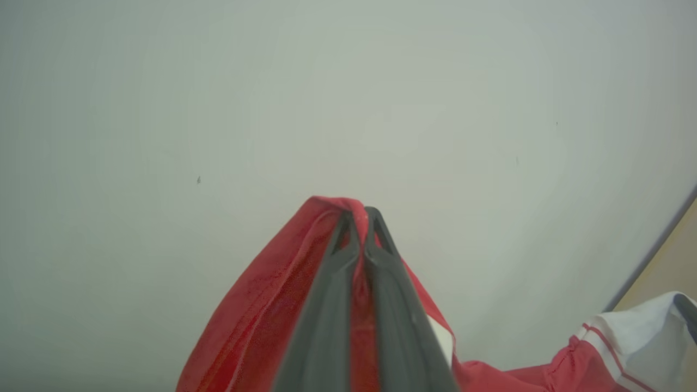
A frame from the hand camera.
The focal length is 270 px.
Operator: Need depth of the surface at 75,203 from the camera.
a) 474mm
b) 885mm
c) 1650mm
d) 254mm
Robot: d
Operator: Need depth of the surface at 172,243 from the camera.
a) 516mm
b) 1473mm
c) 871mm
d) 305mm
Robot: d
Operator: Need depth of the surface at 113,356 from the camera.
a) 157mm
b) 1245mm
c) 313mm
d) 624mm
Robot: c
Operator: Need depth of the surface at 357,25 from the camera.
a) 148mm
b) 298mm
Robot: b
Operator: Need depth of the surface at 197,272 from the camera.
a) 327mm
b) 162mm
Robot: a
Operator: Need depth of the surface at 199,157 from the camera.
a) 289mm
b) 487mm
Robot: a
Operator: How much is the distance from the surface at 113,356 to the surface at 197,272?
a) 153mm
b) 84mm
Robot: a
